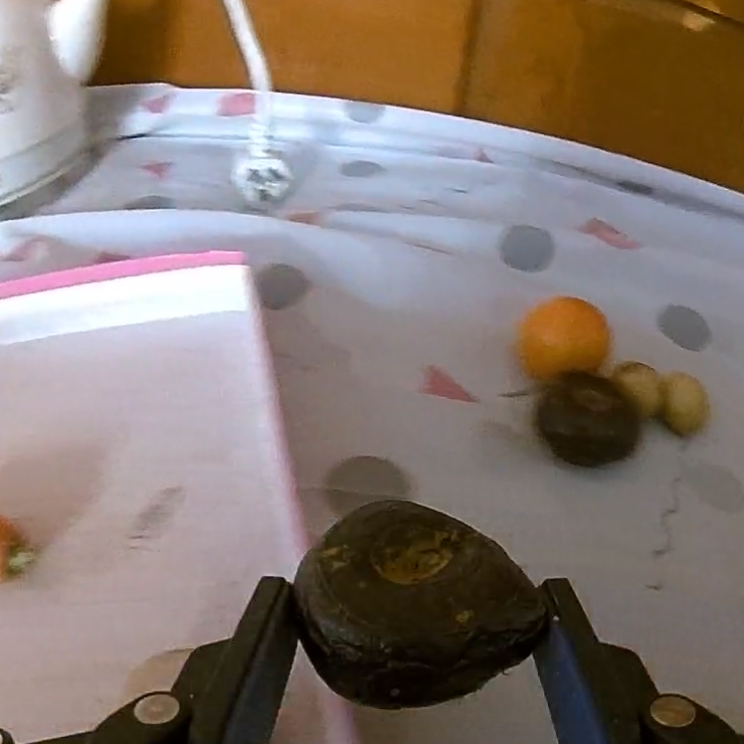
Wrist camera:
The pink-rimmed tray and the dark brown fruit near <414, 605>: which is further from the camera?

the pink-rimmed tray

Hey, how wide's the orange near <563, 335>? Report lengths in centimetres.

4.0 cm

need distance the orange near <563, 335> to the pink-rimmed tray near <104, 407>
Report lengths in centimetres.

18.5 cm

